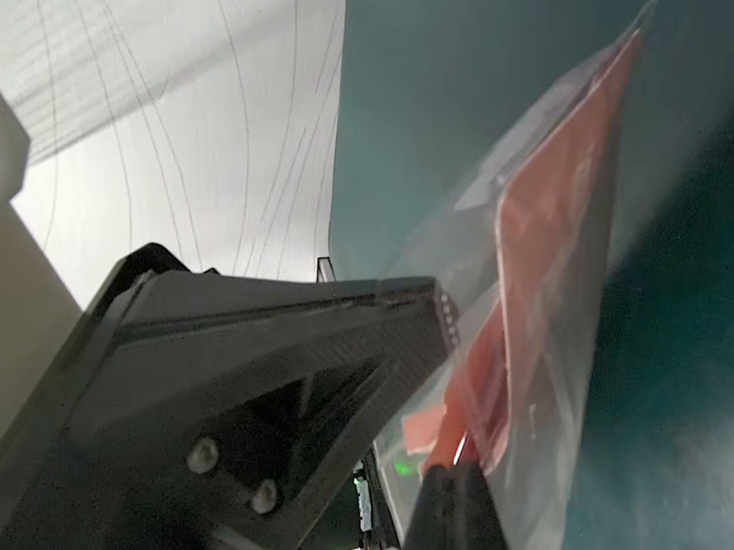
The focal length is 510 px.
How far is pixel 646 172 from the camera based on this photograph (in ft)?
0.487

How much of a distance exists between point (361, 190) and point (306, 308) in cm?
35.9

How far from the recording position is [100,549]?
11.0 cm

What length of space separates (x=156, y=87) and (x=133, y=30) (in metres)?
0.054

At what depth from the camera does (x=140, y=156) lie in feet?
1.870

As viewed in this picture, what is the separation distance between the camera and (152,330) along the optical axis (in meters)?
0.122

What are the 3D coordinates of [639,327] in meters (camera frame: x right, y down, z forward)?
(0.087, 0.015, 0.157)

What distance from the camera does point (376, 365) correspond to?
0.127 metres

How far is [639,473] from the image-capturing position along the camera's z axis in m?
0.162

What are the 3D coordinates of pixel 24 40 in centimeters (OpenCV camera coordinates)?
(-31.1, -20.4, 49.6)

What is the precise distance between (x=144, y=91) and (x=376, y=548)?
0.452 meters

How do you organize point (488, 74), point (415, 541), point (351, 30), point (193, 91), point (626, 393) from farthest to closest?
point (193, 91), point (351, 30), point (488, 74), point (626, 393), point (415, 541)

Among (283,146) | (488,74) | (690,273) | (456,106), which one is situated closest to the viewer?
(690,273)

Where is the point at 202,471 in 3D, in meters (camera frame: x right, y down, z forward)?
(-0.036, 0.040, 0.127)

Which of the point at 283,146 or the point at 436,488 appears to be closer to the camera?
the point at 436,488

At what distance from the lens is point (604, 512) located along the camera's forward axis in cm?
18.0

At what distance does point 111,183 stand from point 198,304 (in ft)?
1.697

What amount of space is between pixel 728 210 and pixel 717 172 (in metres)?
0.010

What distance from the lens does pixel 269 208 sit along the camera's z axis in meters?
0.631

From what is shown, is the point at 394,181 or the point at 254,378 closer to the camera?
the point at 254,378

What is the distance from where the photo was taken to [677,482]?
14.7cm

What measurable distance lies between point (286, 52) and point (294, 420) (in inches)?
18.80
